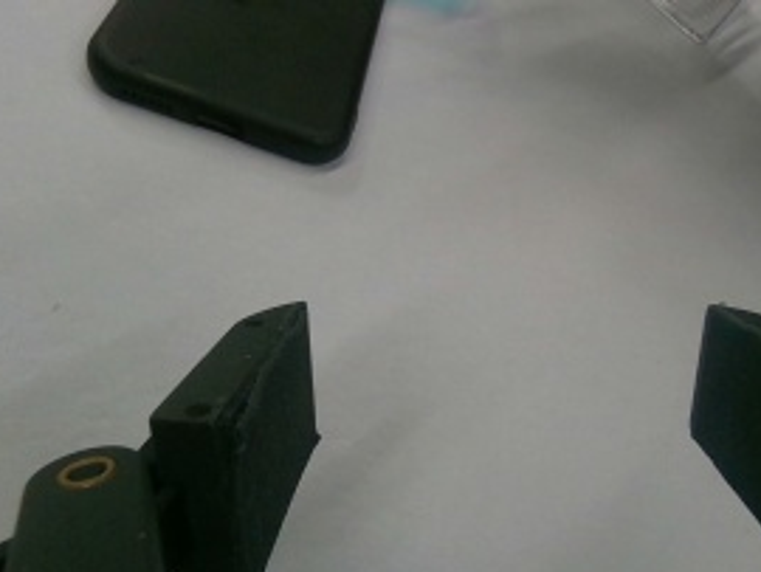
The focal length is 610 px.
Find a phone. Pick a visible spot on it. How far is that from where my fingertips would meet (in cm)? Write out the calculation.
Where the fingertips would meet: at (497, 349), depth ~ 11.2 cm
Phone: at (249, 66), depth ~ 19.1 cm
Ahead = object depth - fingertip depth = 19.1 - 11.2 = 7.9 cm
Right of the fingertips ~ -7.0 cm
Down from the fingertips ~ -8.7 cm
Straight-line distance = sqrt(ahead**2 + right**2 + down**2) = sqrt(7.9**2 + (-7.0)**2 + (-8.7)**2) = 13.7 cm
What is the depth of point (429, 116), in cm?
22.6
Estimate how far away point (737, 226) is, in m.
0.27
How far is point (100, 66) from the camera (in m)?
0.17
